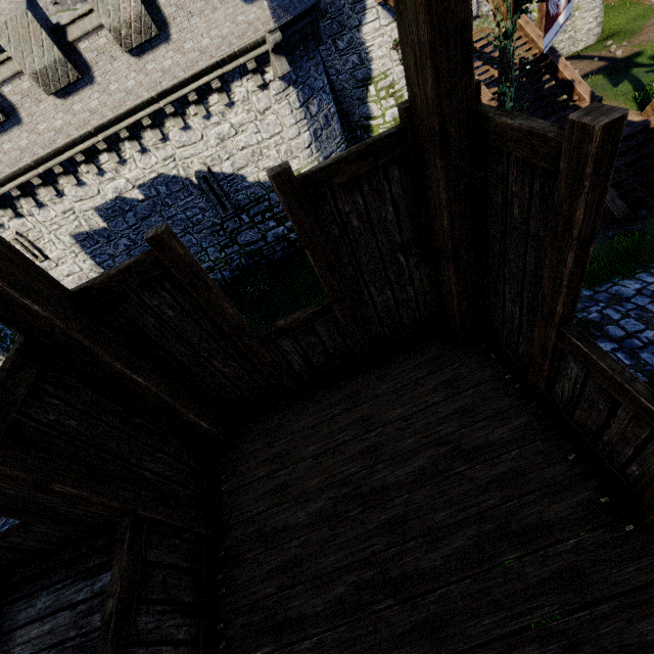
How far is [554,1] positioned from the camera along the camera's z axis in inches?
328

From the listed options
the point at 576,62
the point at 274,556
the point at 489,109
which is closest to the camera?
the point at 489,109

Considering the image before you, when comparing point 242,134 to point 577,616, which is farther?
point 242,134

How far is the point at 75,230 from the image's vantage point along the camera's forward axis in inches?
577

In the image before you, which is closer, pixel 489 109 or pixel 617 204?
pixel 489 109

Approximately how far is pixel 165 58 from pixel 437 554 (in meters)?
15.5

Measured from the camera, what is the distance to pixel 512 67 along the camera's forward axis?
30.8 ft

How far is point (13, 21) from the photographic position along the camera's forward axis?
9.64m

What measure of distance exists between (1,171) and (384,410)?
17.0 meters

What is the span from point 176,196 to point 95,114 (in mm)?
3762

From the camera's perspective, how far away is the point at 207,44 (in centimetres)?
1134

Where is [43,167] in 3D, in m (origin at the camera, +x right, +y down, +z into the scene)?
(-10.88, -6.14, 12.55)

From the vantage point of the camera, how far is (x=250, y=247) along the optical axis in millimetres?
17219

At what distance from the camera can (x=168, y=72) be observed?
11562 millimetres

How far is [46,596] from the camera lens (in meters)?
4.57

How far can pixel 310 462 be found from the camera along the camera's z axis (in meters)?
3.14

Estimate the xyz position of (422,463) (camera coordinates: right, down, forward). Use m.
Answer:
(0.81, 1.16, 2.78)

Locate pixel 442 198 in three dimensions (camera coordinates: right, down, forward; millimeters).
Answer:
(781, -864, 2203)

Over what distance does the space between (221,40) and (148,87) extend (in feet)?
10.0

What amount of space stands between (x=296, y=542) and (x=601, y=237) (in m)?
11.2

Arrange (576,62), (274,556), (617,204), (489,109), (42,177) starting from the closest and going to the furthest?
(489,109), (274,556), (617,204), (42,177), (576,62)

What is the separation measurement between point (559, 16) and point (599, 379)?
11.7 metres
